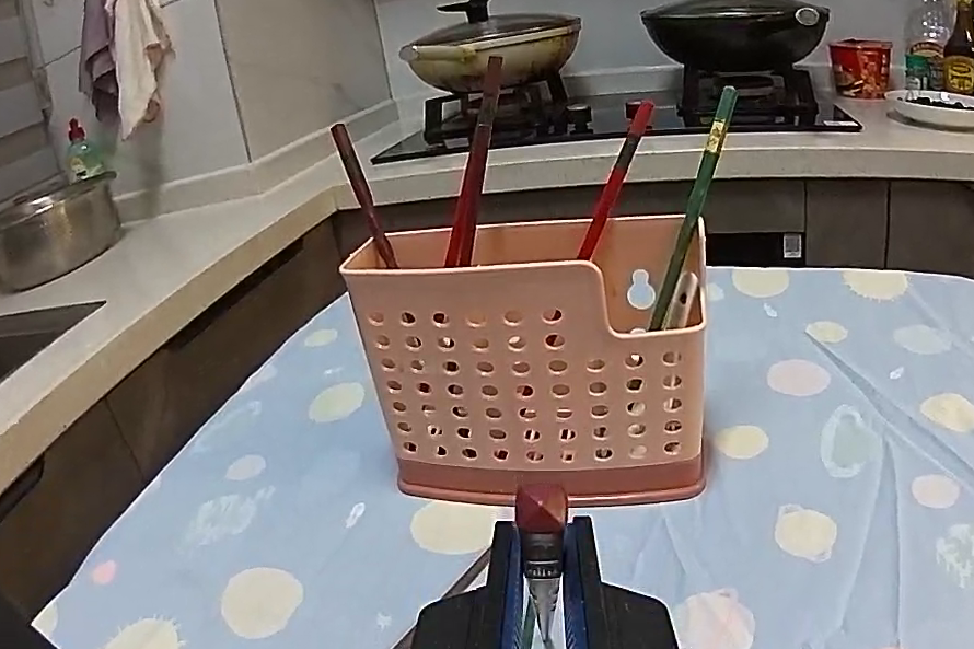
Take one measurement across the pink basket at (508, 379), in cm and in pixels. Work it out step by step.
True size ~ 18.0 cm
Edge pixels: (372, 373), (704, 356)
Size in the image = sqrt((704 - 372)**2 + (373 - 356)**2) = 332 px
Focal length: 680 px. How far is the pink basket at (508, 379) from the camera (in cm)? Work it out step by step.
Depth = focal length * true size / size in the image = 680 * 18.0 / 332 = 36.9 cm
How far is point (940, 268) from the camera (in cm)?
85.6
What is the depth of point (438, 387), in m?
0.364
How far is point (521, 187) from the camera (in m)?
0.908
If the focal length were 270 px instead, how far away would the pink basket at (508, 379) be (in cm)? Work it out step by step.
Depth = focal length * true size / size in the image = 270 * 18.0 / 332 = 14.6 cm
